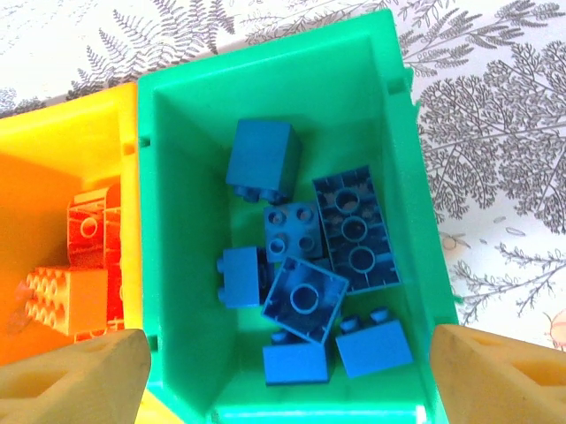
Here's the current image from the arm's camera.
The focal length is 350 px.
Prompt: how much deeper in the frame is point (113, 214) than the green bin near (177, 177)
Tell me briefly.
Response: Looks like 3.0 centimeters.

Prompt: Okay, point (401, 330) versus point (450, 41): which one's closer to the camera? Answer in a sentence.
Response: It's point (401, 330).

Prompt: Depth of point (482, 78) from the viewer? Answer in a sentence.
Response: It's 19.9 centimeters away.

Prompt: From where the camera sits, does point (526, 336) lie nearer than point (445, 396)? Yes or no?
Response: no

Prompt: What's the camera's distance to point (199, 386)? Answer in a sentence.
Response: The depth is 15.6 centimeters.

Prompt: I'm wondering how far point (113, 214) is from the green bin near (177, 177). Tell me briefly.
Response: About 5.8 centimeters apart.

